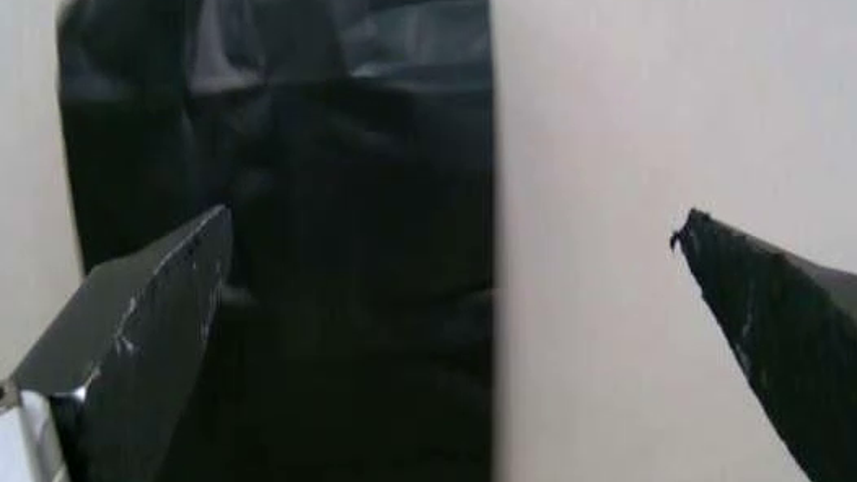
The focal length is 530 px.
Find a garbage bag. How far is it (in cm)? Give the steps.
Pixel: (276, 59)
Edge pixels: (70, 182), (492, 182)
Size in pixels = 492 - 70 = 422 px
Actual size ≈ 29.2 cm
Depth = focal length * actual size / size in pixels = 530 * 29.2 / 422 = 36.7 cm
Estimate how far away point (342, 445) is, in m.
0.41
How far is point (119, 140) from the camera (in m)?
0.37
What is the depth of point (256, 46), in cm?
34.1
